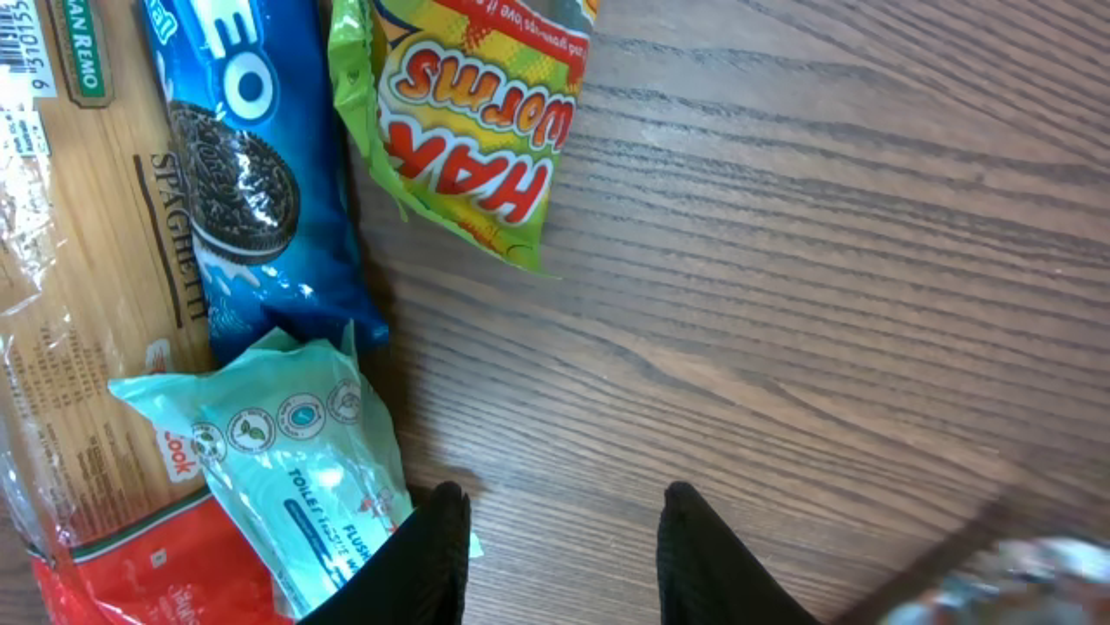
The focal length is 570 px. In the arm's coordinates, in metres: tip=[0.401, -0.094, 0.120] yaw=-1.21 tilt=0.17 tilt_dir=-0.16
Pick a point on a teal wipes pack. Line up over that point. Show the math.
Teal wipes pack: at (287, 453)
Where the gripper would land: (527, 300)
Error right in the picture ≈ -0.076 m
Error up in the picture ≈ -0.035 m
Picture right, in the arm's axes = (cos(yaw), sin(yaw)) = (cos(-1.21), sin(-1.21)) = (0.353, -0.936)
Picture up, in the arm's axes = (-sin(yaw), cos(yaw)) = (0.936, 0.353)
Move = error right × picture right + error up × picture up = -0.076 × (0.353, -0.936) + (-0.035) × (0.936, 0.353) = (-0.060, 0.059) m
Target = tip + move = (0.401, -0.094) + (-0.060, 0.059) = (0.341, -0.035) m
Distance to move = √((-0.060)² + 0.059²) = 0.084 m
Already lined up (within 0.02 m)? 0.084 ≥ 0.02, so no
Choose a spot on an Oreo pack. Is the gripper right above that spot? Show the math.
Oreo pack: at (245, 174)
Where the gripper would land: (527, 300)
Error right in the picture ≈ -0.081 m
Error up in the picture ≈ 0.049 m
Picture right, in the arm's axes = (cos(yaw), sin(yaw)) = (cos(-1.21), sin(-1.21)) = (0.353, -0.936)
Picture up, in the arm's axes = (-sin(yaw), cos(yaw)) = (0.936, 0.353)
Move = error right × picture right + error up × picture up = -0.081 × (0.353, -0.936) + 0.049 × (0.936, 0.353) = (0.017, 0.093) m
Target = tip + move = (0.401, -0.094) + (0.017, 0.093) = (0.418, -0.001) m
Distance to move = √(0.017² + 0.093²) = 0.095 m
Lined up (within 0.02 m)? 0.095 ≥ 0.02, so no
